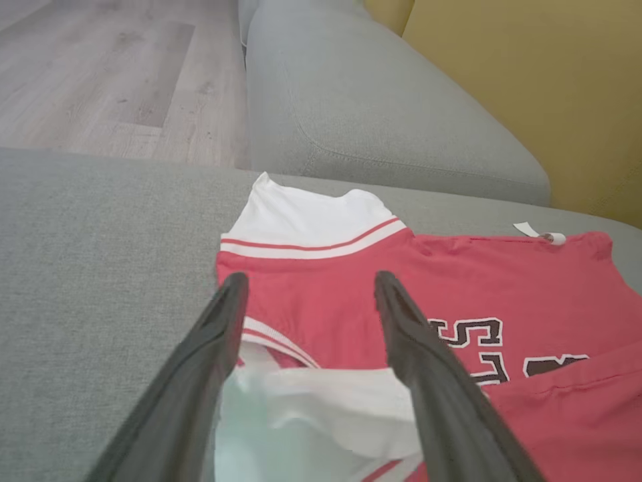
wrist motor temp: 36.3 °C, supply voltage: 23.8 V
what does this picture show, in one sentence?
A wrist camera view of two dark gripper fingers over a red and white piece of clothing on grey upholstery.
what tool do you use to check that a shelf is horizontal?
A spirit level.
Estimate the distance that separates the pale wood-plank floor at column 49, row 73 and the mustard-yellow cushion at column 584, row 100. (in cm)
157.2
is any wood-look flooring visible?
Yes, at the top left.
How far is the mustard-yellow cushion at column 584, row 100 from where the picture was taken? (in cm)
66.5
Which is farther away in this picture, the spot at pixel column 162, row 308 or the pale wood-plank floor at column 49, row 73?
pale wood-plank floor at column 49, row 73
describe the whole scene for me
A red and white garment with dark, white-outlined lettering lies crumpled on a grey upholstered surface. Two dark, blurry gripper fingers reach in from the bottom of the frame. Behind it are a grey padded piece, a mustard-yellow cushion or backrest, and some pale wood-look floor.
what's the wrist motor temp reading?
36.3 °C
